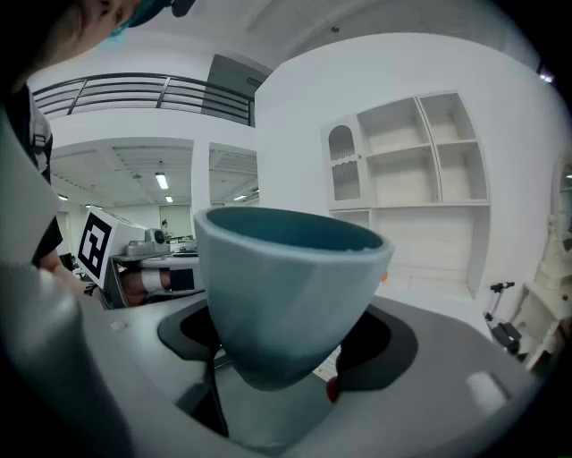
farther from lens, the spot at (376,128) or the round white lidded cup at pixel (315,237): not in this picture
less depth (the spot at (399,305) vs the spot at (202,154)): the spot at (399,305)
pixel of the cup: (287,291)
